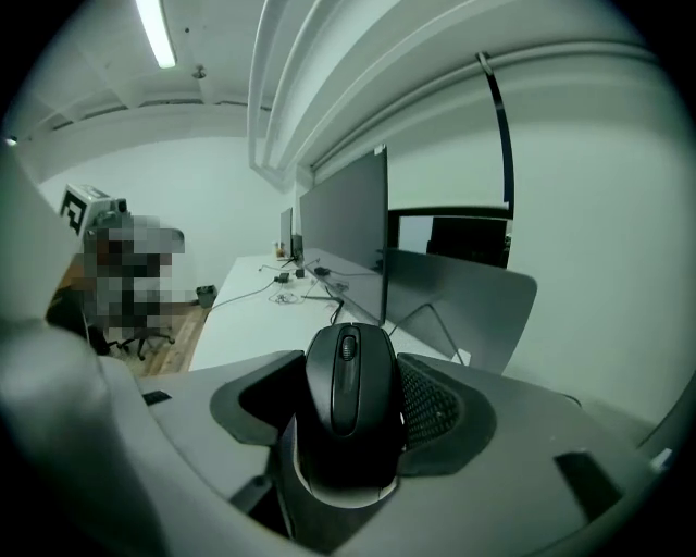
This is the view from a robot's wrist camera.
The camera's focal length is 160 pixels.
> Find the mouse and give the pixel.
(349, 391)
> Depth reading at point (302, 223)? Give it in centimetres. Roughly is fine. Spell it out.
seventy-seven centimetres
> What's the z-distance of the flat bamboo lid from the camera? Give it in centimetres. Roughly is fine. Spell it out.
no flat bamboo lid visible
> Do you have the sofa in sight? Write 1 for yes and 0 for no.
0
